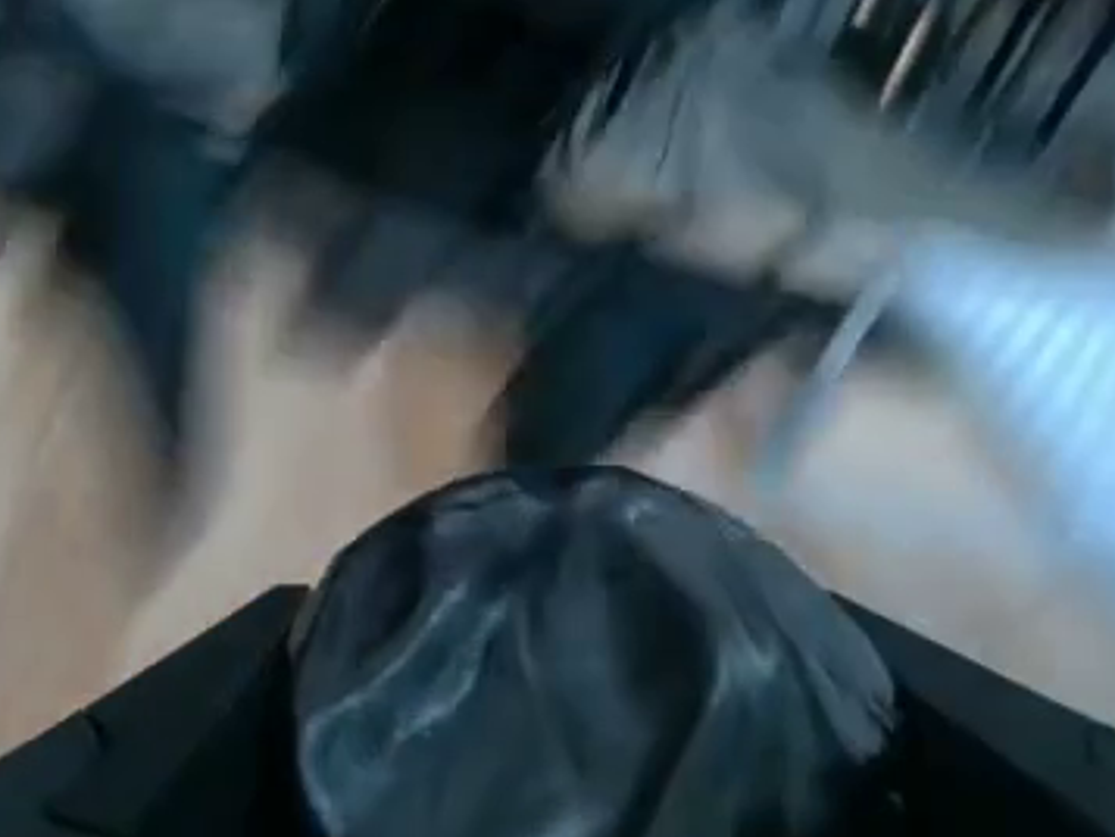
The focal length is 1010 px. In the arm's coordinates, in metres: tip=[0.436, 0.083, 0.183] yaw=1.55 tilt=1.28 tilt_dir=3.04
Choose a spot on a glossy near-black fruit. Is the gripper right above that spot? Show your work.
Glossy near-black fruit: pixel (585, 710)
Going straight down, the gripper lands at: (559, 633)
Offset right in the picture ≈ -0.005 m (as if seen from straight overhead; perspective puts the point's pixel right of the landing spot)
Offset up in the picture ≈ -0.026 m
Picture right, in the arm's axes = (cos(yaw), sin(yaw)) = (cos(1.55), sin(1.55)) = (0.021, 1.000)
Picture up, in the arm's axes = (-sin(yaw), cos(yaw)) = (-1.000, 0.021)
Move = offset right × picture right + offset up × picture up = -0.005 × (0.021, 1.000) + (-0.026) × (-1.000, 0.021) = (0.026, -0.006) m
New position = tip + move = (0.436, 0.083) + (0.026, -0.006) = (0.462, 0.077) m
Distance to move = √(0.026² + (-0.006)²) = 0.027 m
Lined up (within 0.02 m)? 0.027 ≥ 0.02, so no
